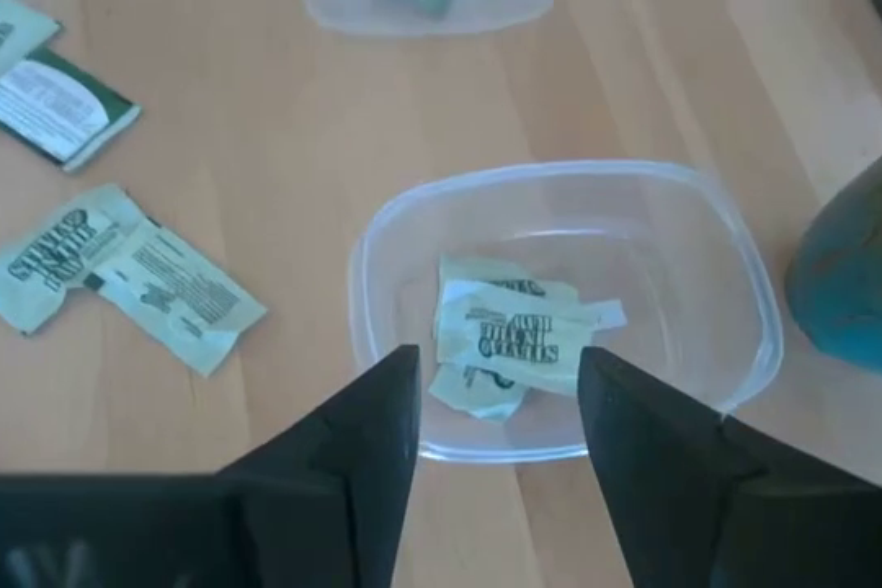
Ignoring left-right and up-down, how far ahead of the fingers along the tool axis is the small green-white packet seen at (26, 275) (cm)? Roughly 9.0 centimetres ahead of the tips.
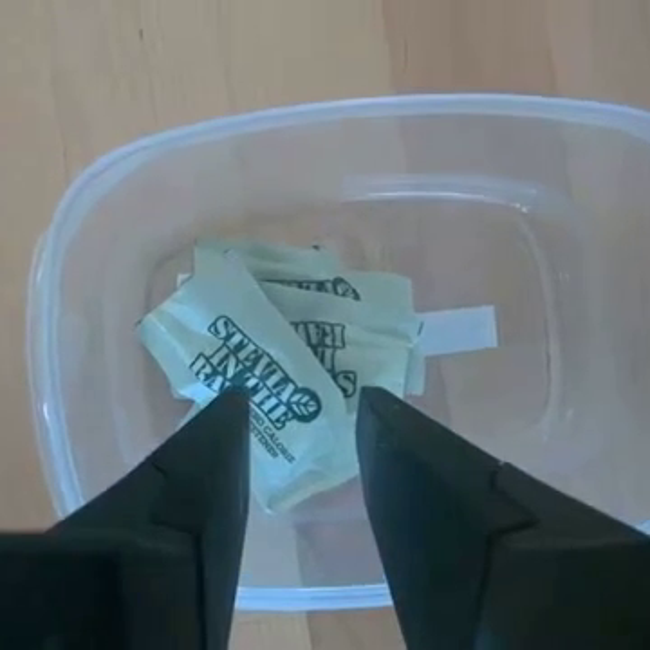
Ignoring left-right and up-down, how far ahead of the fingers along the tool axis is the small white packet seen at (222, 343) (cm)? Roughly 3.7 centimetres ahead of the tips.
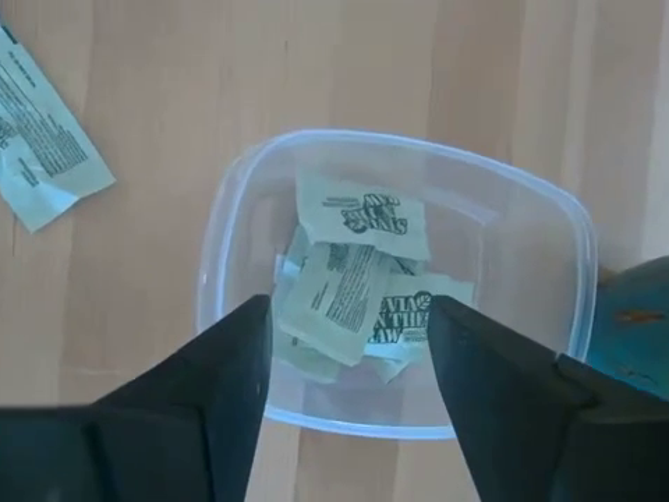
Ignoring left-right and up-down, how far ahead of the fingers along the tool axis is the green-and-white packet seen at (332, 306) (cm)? Roughly 6.0 centimetres ahead of the tips.
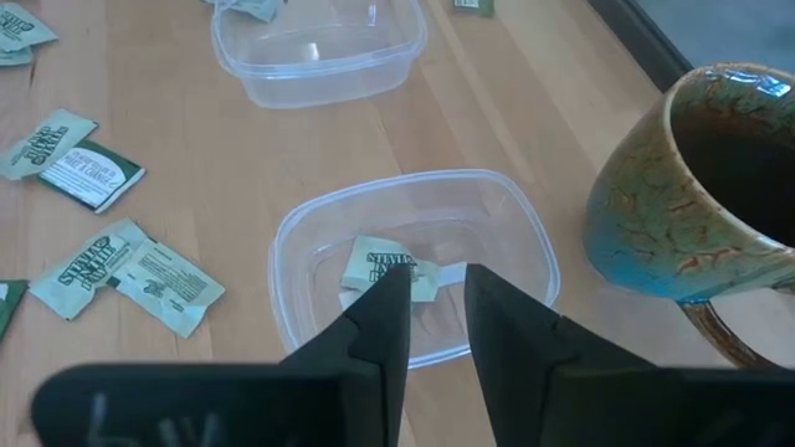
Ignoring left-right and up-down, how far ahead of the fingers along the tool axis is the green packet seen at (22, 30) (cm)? Roughly 25.0 centimetres ahead of the tips.
